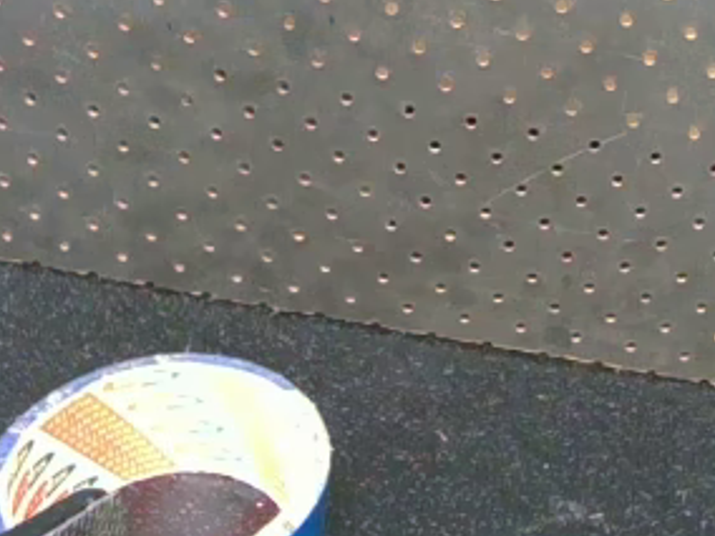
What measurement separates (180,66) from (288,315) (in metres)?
0.12

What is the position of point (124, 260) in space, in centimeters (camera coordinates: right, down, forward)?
(-10.4, -0.4, 40.0)

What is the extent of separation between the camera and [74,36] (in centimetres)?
35.7

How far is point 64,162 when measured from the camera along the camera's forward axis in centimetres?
38.5

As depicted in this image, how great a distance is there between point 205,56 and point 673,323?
23.1 cm

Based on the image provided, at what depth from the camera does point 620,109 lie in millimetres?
320

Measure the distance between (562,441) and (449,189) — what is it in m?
0.12

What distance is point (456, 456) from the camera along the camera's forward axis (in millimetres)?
308

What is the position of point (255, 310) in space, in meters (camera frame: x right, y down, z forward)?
(-0.043, 0.019, 0.377)

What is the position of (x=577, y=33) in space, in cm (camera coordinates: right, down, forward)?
(8.6, -9.2, 31.1)

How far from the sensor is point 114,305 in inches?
14.68

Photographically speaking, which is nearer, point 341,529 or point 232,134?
point 341,529

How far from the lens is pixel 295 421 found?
0.25 m

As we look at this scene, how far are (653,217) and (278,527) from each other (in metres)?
0.21

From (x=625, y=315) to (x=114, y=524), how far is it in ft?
0.98

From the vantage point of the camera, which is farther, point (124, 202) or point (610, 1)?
point (124, 202)

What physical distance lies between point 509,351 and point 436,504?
10.3 centimetres

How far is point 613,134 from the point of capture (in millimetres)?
325

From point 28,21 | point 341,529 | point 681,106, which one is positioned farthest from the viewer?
point 28,21

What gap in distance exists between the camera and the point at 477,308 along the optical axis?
37.4 cm

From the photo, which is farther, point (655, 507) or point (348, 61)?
point (348, 61)

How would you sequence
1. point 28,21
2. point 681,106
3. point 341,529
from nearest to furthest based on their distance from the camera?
point 341,529 < point 681,106 < point 28,21

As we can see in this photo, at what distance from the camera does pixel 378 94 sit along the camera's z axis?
34.1cm
